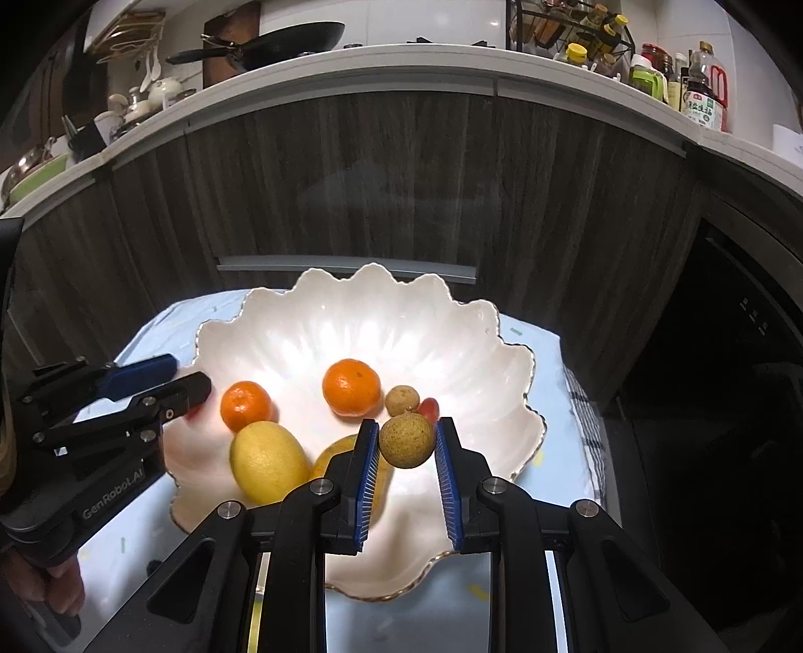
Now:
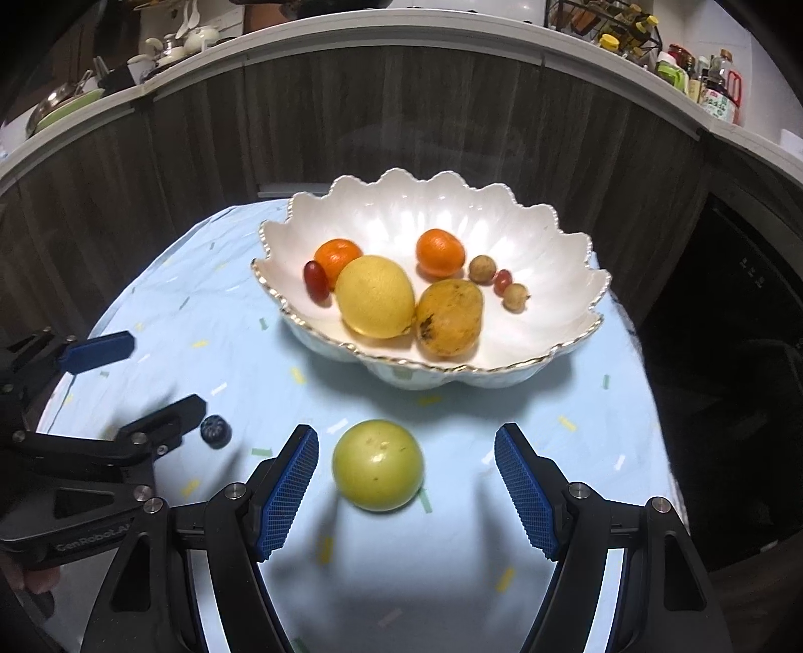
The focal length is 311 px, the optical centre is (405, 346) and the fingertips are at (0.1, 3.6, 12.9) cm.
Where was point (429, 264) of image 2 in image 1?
[338, 406]
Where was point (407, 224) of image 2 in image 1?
[328, 341]
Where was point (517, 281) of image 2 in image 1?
[442, 412]
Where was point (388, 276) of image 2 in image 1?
[272, 452]
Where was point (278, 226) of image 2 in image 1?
[185, 370]
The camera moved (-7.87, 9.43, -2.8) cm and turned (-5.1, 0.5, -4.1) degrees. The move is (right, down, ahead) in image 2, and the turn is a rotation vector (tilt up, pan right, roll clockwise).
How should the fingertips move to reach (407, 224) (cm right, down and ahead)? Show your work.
Same point in image 1: (328, 341)
Lens distortion: small
With the camera's turn undone = (328, 341) rotated by (5.1, -0.5, 4.1) degrees = (326, 308)
Shift in y = 308 − 224 = 84 px
Pixels from centre = 308 − 346 = -38 px
Depth = (focal length × move down − pixels from centre × move ahead) / shift = (311 × 9.43 − (-38) × (-2.8)) / 84 = (2932.73 − 106.4) / 84 = 2826.33 / 84 = 33.6 cm
Right of the camera ≈ 0.2 cm
Down from the camera ≈ -14.0 cm
Offset = (right, down, depth) − fingertips = (0.2, -14.0, 33.6) − (0.1, 3.6, 12.9) = (0.1, -17.6, 20.7) cm
Between the fingers? no
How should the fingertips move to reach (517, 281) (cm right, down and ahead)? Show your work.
Same point in image 1: (442, 412)
Lens distortion: small
With the camera's turn undone = (442, 412) rotated by (5.1, -0.5, 4.1) degrees = (435, 386)
Shift in y = 386 − 281 = 105 px
Pixels from centre = 386 − 346 = 40 px
Depth = (focal length × move down − pixels from centre × move ahead) / shift = (311 × 9.43 − 40 × (-2.8)) / 105 = (2932.73 − (-112)) / 105 = 3044.73 / 105 = 29.0 cm
Right of the camera ≈ 11.1 cm
Down from the camera ≈ -6.5 cm
Offset = (right, down, depth) − fingertips = (11.1, -6.5, 29.0) − (0.1, 3.6, 12.9) = (11.0, -10.1, 16.1) cm
Between the fingers? no
